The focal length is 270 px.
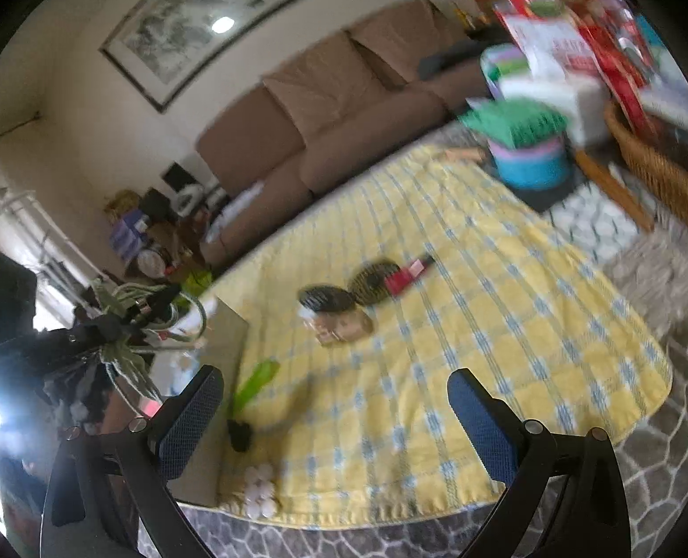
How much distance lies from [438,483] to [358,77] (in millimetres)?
1560

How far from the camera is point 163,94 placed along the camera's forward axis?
1.24 meters

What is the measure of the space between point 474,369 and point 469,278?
94 millimetres

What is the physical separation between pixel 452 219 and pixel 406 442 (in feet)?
0.83

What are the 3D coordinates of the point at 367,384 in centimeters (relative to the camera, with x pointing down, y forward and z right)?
(9.6, 23.7, 2.2)

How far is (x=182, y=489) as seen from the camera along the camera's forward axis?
0.19 m

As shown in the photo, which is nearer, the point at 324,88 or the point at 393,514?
the point at 393,514

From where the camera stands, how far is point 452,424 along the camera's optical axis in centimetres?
16.8

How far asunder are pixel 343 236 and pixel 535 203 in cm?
29.5

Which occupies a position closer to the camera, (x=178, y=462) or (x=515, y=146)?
(x=178, y=462)

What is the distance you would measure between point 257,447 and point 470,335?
25.0 centimetres

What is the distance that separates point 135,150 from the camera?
1417 mm

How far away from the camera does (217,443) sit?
0.27m

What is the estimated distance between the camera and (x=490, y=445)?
0.217 ft

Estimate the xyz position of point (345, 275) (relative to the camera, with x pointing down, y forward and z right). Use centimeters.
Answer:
(-0.4, 36.8, 0.2)

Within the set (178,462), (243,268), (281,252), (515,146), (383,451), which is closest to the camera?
(178,462)

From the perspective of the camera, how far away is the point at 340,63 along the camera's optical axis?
111.9 centimetres

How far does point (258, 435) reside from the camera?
0.26 meters

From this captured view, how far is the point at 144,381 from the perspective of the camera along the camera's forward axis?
0.478 feet

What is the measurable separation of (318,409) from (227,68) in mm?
1915

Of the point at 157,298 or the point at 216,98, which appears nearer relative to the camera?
the point at 157,298

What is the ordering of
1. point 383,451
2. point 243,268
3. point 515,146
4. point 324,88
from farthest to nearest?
point 324,88 > point 243,268 > point 515,146 > point 383,451

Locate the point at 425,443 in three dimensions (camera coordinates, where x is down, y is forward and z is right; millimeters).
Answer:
(121, 169, 61)
